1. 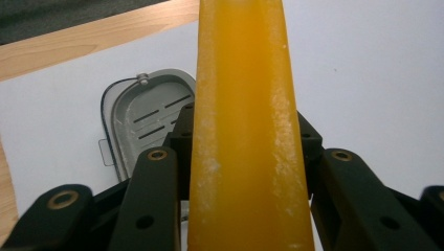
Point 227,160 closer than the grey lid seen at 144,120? yes
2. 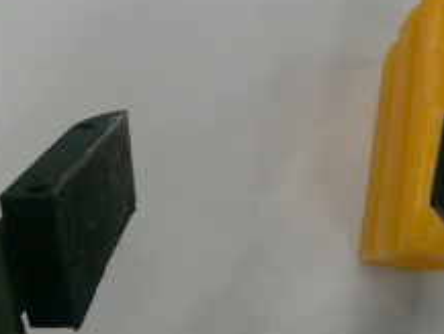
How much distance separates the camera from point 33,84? 231 mm
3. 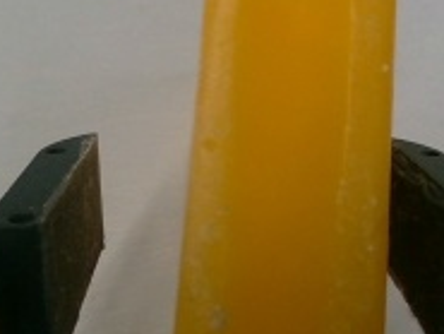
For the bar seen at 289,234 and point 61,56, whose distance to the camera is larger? point 61,56
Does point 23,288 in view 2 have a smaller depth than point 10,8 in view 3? yes
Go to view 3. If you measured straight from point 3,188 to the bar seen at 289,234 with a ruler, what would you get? 93 mm
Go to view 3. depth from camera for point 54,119 141 mm
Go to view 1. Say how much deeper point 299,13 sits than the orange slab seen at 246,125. 228 mm
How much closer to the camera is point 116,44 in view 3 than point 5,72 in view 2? 89 mm
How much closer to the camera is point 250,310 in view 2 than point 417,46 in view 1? 109 mm
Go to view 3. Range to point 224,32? 78 mm
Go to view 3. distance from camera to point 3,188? 137 mm
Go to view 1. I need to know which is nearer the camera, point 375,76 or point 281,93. point 281,93
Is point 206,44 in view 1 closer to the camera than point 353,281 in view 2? yes
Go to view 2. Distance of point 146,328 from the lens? 193 mm
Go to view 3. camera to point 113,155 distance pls 140 mm
